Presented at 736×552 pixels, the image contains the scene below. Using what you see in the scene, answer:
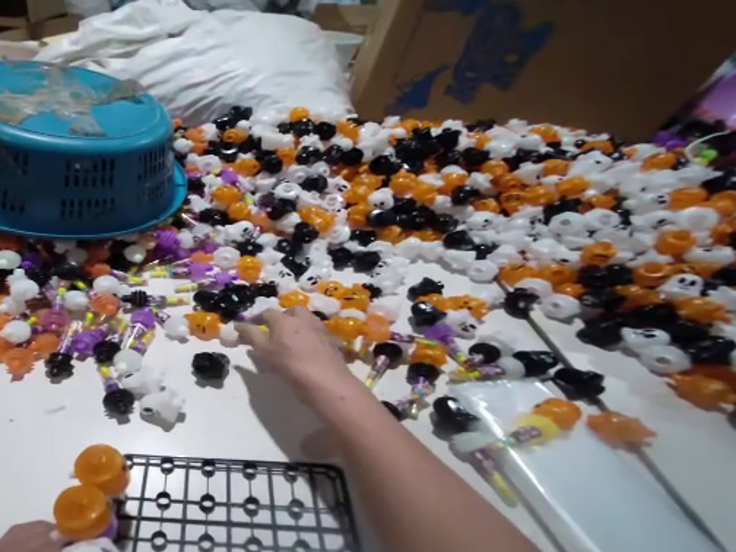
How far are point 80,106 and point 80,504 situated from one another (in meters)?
0.553

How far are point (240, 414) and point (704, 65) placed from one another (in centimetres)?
133.7

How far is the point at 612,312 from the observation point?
74.8cm

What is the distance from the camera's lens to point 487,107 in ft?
4.082

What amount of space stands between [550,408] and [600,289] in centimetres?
28.4

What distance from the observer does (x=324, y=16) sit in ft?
7.541

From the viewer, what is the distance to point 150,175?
1.798ft

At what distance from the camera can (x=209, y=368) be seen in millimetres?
462

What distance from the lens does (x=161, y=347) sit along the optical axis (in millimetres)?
486

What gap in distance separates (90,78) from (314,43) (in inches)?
23.02

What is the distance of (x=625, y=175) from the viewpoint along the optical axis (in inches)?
35.31

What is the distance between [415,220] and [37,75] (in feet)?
2.008

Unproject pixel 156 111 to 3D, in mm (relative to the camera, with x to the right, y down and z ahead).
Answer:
(-267, -289, 558)

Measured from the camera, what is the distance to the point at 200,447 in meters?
0.399

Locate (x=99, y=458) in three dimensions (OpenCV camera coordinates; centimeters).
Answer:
(-16.6, 15.9, 25.7)

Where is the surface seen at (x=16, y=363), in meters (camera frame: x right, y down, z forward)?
(-0.355, 0.125, 0.390)

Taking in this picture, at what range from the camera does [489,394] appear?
0.577m

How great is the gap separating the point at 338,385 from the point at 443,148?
2.200ft
